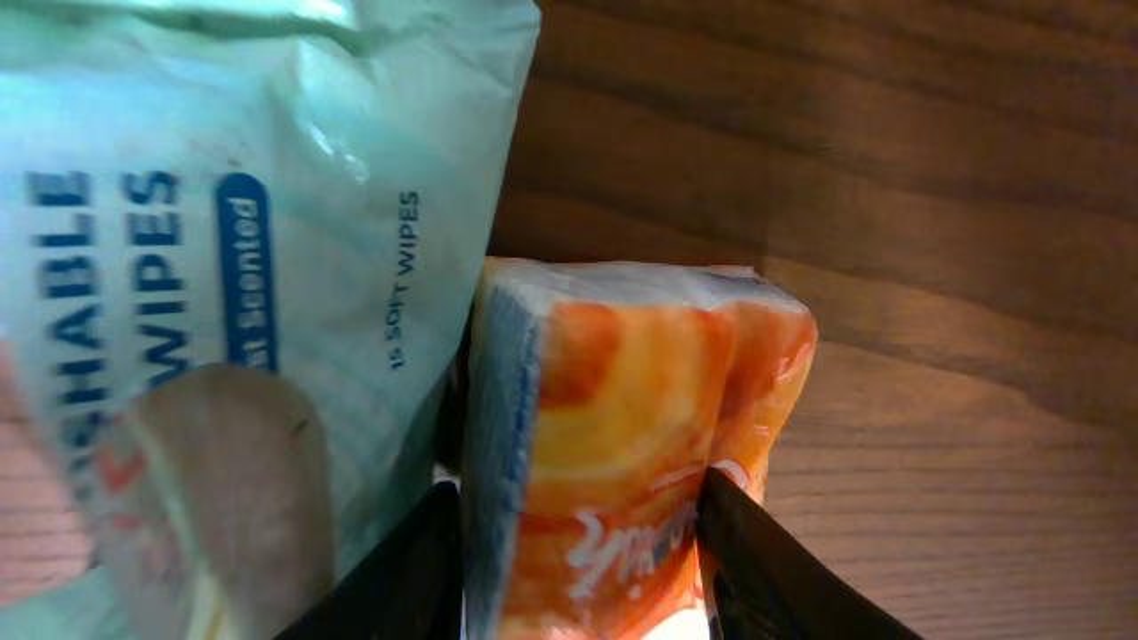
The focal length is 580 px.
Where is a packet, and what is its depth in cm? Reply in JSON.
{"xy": [642, 358], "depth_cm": 7.0}
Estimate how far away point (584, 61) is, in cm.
9.2
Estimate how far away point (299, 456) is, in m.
0.062
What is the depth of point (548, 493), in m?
0.071
